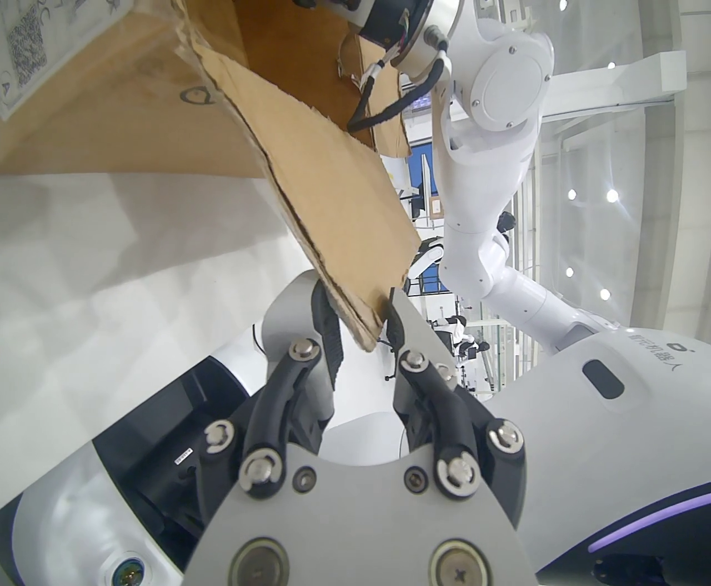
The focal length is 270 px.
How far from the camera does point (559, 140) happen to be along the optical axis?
5320 millimetres

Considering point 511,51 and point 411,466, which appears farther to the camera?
point 511,51

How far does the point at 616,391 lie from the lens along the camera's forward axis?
0.847 ft

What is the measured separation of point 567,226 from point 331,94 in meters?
7.35

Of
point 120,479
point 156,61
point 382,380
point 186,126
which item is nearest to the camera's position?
point 156,61

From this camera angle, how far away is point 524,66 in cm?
20.2

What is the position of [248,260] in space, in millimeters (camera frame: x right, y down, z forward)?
(-140, -40, 322)

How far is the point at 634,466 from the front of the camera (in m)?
0.21

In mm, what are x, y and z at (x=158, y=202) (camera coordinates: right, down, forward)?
(-174, -77, 217)

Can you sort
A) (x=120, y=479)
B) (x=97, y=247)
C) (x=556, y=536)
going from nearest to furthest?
1. (x=97, y=247)
2. (x=556, y=536)
3. (x=120, y=479)

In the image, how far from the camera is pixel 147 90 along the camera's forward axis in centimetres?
10.0

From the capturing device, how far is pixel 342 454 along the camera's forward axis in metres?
0.38

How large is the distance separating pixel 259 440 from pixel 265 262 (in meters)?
0.32

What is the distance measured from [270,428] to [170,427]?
0.72 m

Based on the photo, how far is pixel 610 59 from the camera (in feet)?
12.30

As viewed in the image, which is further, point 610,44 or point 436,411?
point 610,44

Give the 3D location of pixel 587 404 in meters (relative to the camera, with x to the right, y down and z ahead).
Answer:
(0.244, 0.122, 0.276)

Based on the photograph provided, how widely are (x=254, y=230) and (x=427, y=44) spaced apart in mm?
263

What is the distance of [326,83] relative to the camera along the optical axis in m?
0.32

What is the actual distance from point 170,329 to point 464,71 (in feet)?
1.09

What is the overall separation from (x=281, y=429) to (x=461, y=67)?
0.936ft

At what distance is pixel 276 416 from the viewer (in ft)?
0.23

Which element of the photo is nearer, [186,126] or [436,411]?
[436,411]
